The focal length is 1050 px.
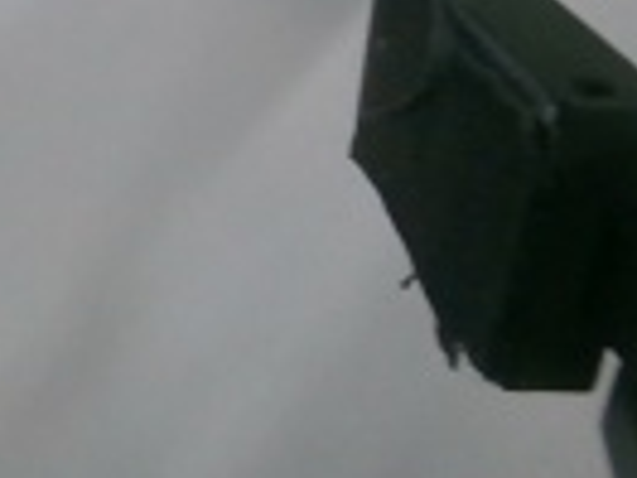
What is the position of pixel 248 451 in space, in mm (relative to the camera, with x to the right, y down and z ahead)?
(-12, 33, 170)

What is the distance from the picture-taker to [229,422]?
0.171 meters

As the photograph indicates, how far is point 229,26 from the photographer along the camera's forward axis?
0.620 feet

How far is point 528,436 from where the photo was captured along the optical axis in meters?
0.179

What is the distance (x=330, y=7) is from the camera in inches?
7.62

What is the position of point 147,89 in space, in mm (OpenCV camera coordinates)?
(-30, -26, 183)

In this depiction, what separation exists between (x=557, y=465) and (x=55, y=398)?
79 millimetres

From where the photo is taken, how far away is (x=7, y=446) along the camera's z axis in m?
0.163

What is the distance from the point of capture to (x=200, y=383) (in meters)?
0.171

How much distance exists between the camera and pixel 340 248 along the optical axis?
18.1 centimetres

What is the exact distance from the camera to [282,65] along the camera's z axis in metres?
0.189

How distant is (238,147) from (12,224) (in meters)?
0.041

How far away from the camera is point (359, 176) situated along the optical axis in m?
0.186

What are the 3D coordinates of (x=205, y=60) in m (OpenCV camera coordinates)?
(-0.020, -0.032, 0.187)
